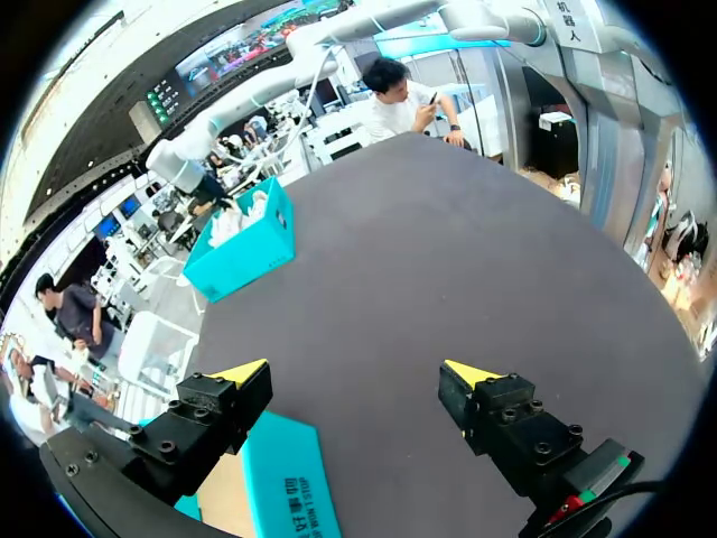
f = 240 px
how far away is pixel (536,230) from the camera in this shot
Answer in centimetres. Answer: 36
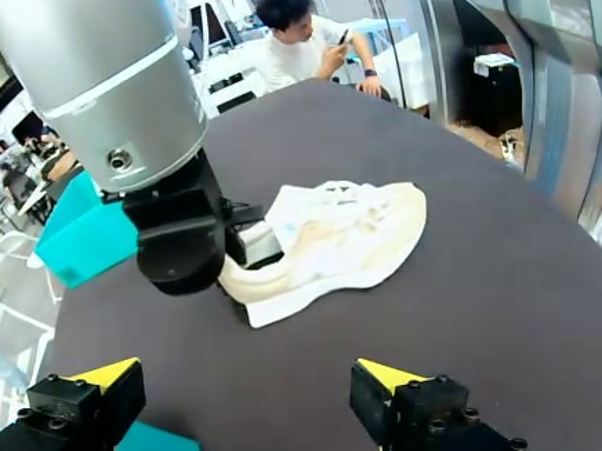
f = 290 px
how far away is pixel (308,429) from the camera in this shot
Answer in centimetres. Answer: 25
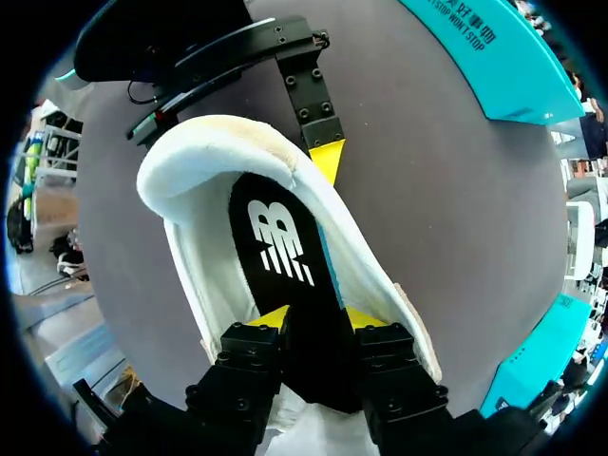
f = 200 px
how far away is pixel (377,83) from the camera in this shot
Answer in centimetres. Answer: 15
